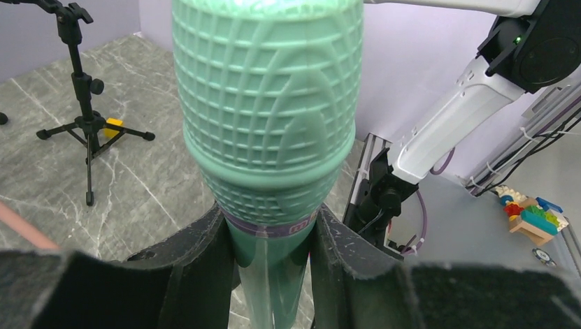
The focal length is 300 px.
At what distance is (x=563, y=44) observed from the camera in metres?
0.308

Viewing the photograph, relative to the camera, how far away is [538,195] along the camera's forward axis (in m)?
0.829

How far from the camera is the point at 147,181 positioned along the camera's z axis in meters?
0.515

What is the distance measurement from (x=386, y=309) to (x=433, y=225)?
67.4 centimetres

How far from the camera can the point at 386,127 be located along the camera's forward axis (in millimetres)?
796

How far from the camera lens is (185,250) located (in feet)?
0.263

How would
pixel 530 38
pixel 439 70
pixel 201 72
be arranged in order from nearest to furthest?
pixel 201 72 < pixel 530 38 < pixel 439 70

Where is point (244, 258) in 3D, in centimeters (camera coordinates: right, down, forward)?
(-1.8, 3.6, 11.7)

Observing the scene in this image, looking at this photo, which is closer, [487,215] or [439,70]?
[439,70]

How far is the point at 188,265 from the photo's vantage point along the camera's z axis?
0.223ft

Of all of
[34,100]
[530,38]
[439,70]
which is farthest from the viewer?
[439,70]

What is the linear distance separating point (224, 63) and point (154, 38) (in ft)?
3.101

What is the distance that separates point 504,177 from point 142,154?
0.799m

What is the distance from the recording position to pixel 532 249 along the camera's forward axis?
2.237 feet

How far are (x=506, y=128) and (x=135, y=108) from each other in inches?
32.57

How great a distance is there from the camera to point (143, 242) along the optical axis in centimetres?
44.1

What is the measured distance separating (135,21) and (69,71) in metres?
0.266

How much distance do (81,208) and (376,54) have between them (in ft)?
2.130

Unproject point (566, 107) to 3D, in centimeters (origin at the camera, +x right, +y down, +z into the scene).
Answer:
(54.2, -11.3, 59.1)

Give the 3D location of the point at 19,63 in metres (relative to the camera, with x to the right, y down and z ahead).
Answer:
(-0.540, -0.202, 0.592)

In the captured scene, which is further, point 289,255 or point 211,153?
point 289,255

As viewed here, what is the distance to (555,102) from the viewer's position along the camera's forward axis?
0.608m
